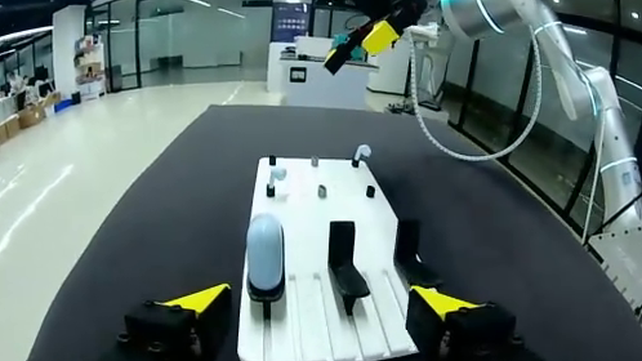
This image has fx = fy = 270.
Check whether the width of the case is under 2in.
yes
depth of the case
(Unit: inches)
around 6.4in
